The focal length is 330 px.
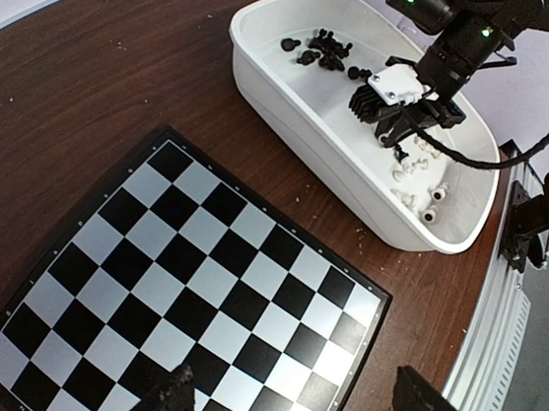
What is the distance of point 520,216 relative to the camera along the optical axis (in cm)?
45.8

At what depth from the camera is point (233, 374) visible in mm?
235

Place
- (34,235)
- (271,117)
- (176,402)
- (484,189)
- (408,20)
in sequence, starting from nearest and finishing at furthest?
(176,402)
(34,235)
(271,117)
(484,189)
(408,20)

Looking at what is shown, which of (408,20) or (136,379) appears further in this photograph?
(408,20)

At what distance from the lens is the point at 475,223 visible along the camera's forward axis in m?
0.319

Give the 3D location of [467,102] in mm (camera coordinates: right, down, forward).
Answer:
(283, -153, 417)

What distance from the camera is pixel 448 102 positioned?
1.087 feet

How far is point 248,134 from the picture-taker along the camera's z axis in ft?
1.145

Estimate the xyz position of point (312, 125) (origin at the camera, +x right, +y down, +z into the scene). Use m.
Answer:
(0.033, -0.070, 0.284)

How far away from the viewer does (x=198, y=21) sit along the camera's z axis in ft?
1.304

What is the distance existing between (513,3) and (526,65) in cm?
40.2

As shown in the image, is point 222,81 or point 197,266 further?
point 222,81

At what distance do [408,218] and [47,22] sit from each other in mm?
482

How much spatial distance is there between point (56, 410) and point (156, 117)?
0.919ft

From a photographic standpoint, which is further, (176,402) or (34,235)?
(34,235)

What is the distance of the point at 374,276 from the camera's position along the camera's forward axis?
335mm

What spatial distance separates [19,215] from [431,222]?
445mm

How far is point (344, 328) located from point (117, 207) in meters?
0.224

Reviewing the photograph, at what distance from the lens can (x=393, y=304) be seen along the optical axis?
1.082 ft

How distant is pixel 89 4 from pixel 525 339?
80.7 centimetres

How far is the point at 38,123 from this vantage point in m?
0.269

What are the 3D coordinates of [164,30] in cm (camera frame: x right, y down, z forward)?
(-14.3, -22.4, 37.0)

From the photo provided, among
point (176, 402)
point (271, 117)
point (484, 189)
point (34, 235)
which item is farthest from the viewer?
point (484, 189)
